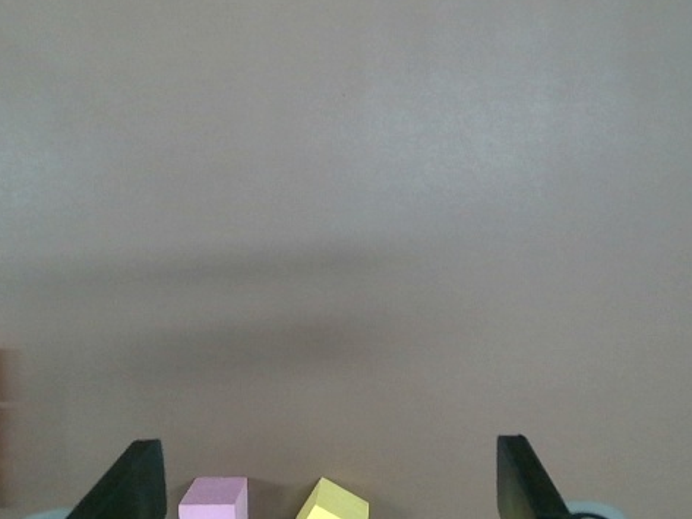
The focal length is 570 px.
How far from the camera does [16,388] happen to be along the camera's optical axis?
0.666m

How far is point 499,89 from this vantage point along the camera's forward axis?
23.13 inches

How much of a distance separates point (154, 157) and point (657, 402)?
620 mm

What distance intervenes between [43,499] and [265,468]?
26.6 centimetres

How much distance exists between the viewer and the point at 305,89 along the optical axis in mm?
601

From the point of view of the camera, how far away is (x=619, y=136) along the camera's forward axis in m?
0.585

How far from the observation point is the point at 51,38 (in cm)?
61.0

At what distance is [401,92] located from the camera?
0.594m

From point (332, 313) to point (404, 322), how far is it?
3.14 inches

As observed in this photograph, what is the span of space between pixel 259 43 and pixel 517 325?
41.3 centimetres

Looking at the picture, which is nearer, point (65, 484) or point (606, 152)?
point (606, 152)

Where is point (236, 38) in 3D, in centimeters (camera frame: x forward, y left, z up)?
(59.8, 11.7, 23.5)

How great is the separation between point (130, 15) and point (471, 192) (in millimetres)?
411

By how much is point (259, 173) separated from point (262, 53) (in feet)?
0.417

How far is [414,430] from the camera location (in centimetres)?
64.2

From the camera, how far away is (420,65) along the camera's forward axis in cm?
58.9

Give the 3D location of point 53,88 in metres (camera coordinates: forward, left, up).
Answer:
(0.618, 0.318, 0.186)

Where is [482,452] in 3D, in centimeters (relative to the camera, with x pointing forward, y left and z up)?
(64.0, -15.4, -21.8)

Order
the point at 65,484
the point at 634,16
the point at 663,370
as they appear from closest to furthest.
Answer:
the point at 634,16
the point at 663,370
the point at 65,484

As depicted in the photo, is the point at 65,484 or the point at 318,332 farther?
the point at 65,484

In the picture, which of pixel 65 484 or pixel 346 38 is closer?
pixel 346 38

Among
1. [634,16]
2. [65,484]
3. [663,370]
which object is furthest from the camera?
[65,484]

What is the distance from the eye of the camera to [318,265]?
62.5cm
